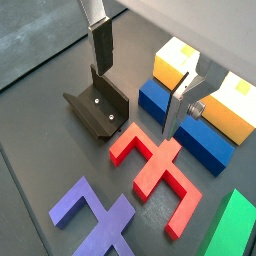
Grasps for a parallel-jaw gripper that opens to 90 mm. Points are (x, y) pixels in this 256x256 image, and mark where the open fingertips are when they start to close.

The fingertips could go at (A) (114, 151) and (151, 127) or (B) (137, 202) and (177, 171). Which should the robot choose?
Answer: B

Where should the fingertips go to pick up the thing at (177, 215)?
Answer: [[142, 163], [161, 191]]

